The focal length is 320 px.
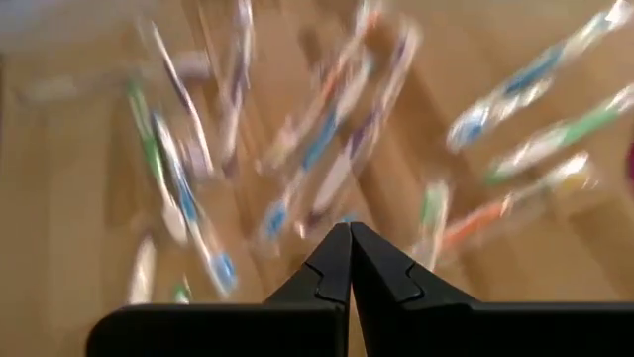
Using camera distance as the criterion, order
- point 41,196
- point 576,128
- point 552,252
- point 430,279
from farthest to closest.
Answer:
point 41,196
point 576,128
point 552,252
point 430,279

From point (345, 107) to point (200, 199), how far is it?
14.4cm

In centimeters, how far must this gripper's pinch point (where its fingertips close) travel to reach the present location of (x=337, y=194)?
14.5

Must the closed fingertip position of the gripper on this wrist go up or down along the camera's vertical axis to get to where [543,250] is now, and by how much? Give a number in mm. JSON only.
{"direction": "down", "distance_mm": 33}

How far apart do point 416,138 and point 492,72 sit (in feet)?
0.305

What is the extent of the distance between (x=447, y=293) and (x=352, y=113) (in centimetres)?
23.1

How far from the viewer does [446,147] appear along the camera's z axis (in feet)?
0.850

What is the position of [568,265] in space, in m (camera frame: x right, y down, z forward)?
(0.169, 0.061, 0.219)

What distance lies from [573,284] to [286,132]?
238mm

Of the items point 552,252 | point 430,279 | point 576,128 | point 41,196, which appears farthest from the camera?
point 41,196

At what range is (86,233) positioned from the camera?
270mm

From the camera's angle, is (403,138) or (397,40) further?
(397,40)

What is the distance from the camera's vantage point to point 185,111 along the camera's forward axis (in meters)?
0.292

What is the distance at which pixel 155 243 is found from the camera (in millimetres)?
257

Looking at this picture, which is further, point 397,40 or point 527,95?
point 397,40

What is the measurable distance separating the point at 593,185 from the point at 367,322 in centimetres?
24.5

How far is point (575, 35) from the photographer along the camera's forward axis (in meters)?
0.277

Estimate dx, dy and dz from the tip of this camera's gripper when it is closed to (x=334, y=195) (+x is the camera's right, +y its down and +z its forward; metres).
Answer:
(-0.002, -0.004, 0.145)

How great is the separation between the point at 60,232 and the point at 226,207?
0.149 metres

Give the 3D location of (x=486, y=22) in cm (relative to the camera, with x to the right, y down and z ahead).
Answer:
(15.2, -14.5, 29.7)

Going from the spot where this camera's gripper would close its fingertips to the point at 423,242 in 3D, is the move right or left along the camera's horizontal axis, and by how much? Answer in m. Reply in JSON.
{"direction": "right", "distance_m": 0.063}

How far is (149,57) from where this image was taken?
0.315 metres

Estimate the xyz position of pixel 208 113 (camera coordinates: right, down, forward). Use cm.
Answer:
(-10.6, -5.9, 29.5)

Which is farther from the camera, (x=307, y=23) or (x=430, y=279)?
(x=307, y=23)

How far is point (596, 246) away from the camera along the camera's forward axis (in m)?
0.221

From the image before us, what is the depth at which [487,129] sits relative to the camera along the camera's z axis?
0.258 m

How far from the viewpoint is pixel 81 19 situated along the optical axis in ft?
1.097
